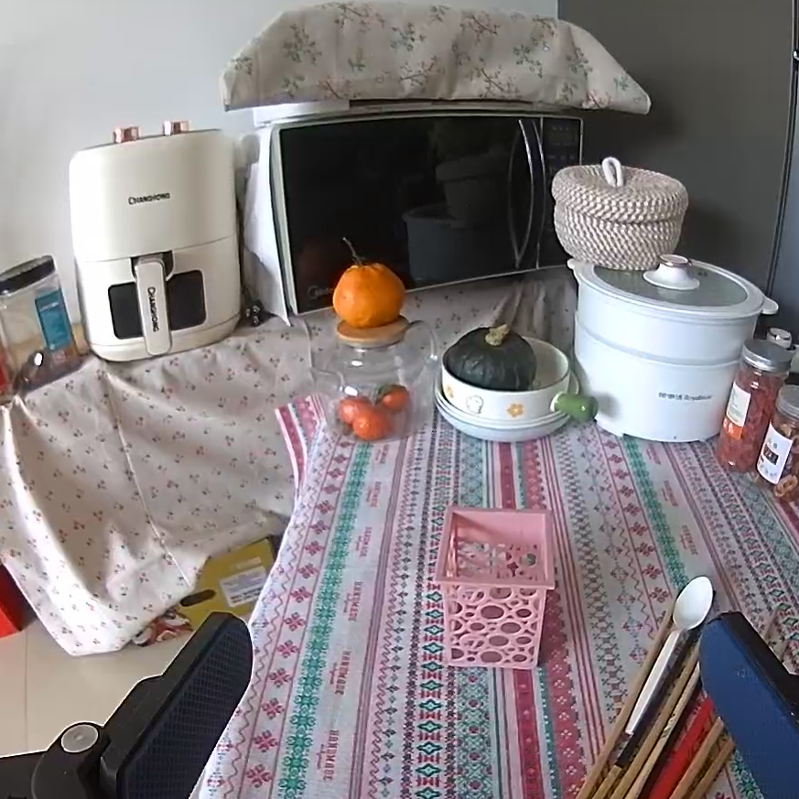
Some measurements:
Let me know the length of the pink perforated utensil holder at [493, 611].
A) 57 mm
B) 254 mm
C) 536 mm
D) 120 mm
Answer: D
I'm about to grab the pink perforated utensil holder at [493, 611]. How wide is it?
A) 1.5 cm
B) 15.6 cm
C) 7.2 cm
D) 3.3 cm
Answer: C
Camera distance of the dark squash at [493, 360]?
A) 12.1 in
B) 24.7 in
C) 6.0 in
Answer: B
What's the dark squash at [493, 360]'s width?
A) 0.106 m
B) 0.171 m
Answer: A
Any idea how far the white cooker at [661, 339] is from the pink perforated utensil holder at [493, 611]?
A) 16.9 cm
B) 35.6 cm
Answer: B
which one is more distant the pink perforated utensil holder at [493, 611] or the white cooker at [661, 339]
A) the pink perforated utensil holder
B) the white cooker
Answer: B
